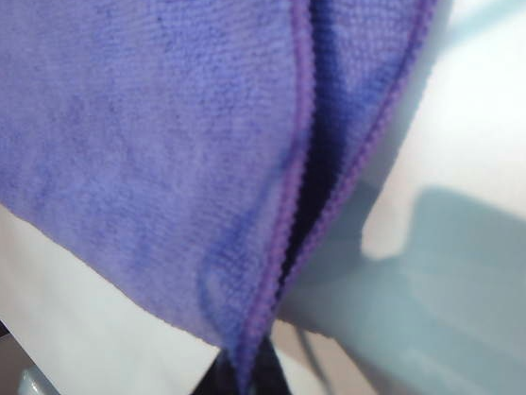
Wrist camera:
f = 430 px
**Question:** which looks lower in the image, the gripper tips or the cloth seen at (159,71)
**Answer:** In the image, the gripper tips appear lower than the cloth seen at (159,71).

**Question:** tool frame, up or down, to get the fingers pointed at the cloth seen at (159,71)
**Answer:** It's up.

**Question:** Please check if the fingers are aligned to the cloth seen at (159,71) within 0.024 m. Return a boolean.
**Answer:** false

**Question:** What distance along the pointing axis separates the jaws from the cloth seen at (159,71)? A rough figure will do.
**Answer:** Around 5 cm to go.

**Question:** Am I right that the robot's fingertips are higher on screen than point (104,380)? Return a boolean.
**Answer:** True.

